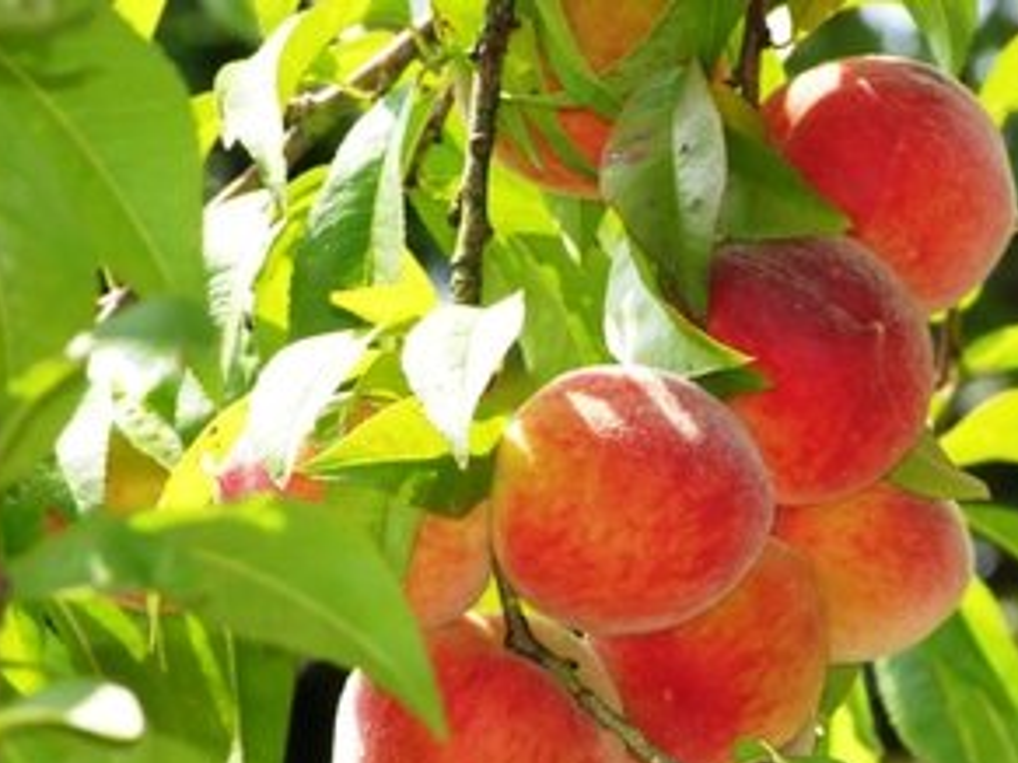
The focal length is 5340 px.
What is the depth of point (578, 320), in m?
1.31
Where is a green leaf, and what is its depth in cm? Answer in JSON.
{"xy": [253, 582], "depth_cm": 101.7}
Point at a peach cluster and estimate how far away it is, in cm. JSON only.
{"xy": [690, 512], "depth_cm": 120.4}
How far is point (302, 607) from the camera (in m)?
1.02
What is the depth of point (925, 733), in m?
1.52
